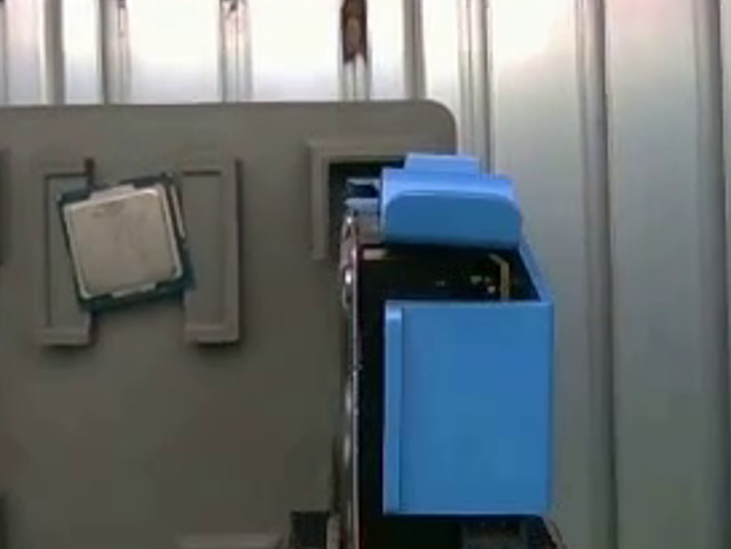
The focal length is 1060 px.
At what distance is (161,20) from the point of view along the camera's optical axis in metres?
0.346

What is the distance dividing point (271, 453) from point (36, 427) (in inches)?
3.01

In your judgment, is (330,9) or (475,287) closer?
(475,287)

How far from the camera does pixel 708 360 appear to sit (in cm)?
36.5

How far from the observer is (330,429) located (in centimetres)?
35.3

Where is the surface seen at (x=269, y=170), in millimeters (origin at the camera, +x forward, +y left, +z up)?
(342, 31, 34)

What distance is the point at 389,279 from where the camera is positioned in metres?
0.132

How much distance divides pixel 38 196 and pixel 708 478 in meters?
0.242

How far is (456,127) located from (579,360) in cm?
9.0

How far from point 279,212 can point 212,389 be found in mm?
61

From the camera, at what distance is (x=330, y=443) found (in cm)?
35.2

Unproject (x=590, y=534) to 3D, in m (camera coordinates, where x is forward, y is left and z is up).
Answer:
(0.371, -0.076, -0.087)

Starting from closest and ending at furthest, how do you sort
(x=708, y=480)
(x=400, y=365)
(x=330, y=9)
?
(x=400, y=365) < (x=330, y=9) < (x=708, y=480)

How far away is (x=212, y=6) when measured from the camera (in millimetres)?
346

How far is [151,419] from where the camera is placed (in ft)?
1.150

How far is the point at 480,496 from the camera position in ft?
0.403

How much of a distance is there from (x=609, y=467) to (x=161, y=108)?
19.2 centimetres

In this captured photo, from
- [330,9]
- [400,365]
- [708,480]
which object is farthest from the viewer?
[708,480]

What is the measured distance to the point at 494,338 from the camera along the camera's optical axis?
0.400ft

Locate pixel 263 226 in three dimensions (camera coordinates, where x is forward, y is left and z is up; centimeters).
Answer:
(34.4, 3.3, 1.6)

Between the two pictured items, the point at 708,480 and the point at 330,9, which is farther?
the point at 708,480

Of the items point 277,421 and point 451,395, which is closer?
point 451,395

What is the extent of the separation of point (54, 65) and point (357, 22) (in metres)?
0.102
